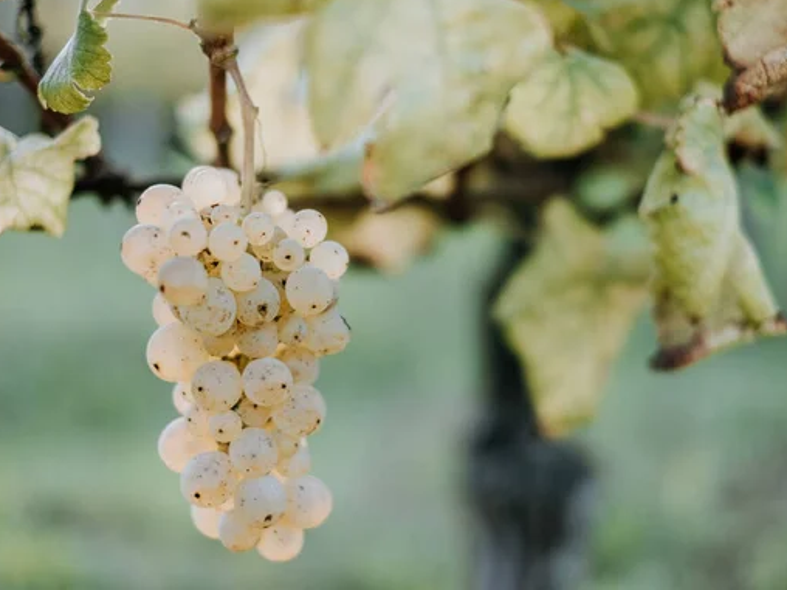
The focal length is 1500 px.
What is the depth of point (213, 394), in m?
0.42
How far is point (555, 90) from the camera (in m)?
0.49
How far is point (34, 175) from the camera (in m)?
0.43
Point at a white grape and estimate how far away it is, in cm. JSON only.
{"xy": [175, 352], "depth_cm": 42.3}
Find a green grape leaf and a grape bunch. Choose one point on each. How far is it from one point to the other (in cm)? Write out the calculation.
Green grape leaf: pixel (702, 246), depth ≈ 44.1 cm
Grape bunch: pixel (239, 352), depth ≈ 43.8 cm
Difference in the image plane ≈ 14.0 cm
Depth difference = 44.1 - 43.8 = 0.3 cm
Straight-line distance = sqrt(difference in the image plane^2 + depth difference^2) = sqrt(14.0^2 + 0.3^2) = 14.0 cm
